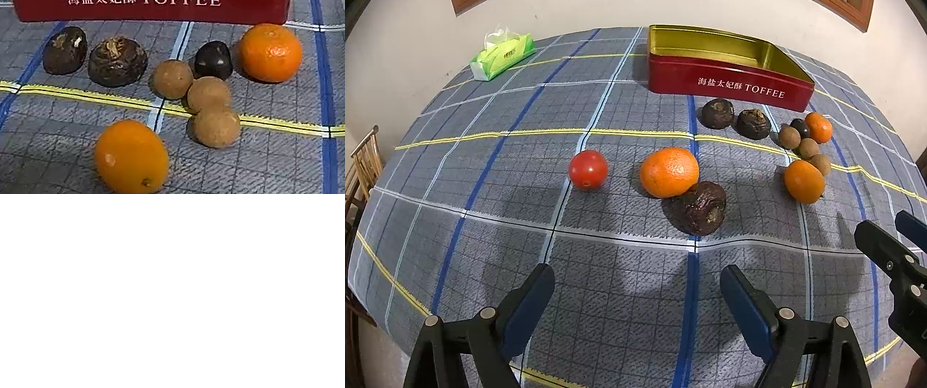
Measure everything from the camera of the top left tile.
What width must the gripper clear to close on the tangerine near [271, 53], in cm? -> 4.2
From this vantage point, how far off is the tangerine near [271, 53], in cm? -> 22.7
Please compute the straight-line distance between the small dark fruit near [214, 60] and the tangerine near [271, 53]. Measure in cm. -> 3.6
